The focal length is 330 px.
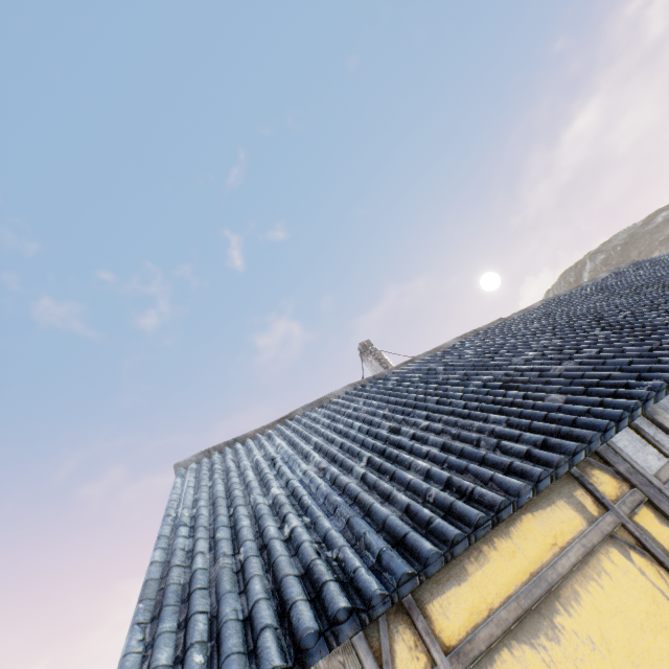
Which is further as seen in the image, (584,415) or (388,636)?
(584,415)

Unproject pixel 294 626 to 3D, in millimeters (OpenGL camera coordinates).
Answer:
(-205, -1492, -1708)

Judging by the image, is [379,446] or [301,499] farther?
[379,446]

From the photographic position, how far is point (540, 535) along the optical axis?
99.1 inches

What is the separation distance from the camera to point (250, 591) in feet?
6.72

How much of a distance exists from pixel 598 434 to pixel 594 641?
4.22ft

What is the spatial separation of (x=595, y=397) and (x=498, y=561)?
159 centimetres

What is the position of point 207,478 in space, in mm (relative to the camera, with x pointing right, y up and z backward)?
(-1744, -1974, -4594)

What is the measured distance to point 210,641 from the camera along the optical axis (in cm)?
187

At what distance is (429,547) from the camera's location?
6.15 feet

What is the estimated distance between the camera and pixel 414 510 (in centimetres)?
226

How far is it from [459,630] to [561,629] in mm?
669

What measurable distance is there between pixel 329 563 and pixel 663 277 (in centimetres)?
841

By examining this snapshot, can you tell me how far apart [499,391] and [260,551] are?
2.89 m

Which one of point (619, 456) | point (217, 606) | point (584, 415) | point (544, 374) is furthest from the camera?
point (544, 374)

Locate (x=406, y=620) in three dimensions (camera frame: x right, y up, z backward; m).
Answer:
(0.46, -1.84, -2.15)

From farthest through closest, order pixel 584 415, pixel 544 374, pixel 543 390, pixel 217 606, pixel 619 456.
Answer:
pixel 544 374, pixel 543 390, pixel 619 456, pixel 584 415, pixel 217 606

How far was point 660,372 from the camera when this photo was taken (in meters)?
2.97

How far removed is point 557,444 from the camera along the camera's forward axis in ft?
7.93

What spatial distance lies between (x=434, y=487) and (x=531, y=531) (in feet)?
2.67

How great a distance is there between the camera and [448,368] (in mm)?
5613

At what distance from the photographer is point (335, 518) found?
8.49 feet

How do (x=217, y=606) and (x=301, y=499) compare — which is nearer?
(x=217, y=606)
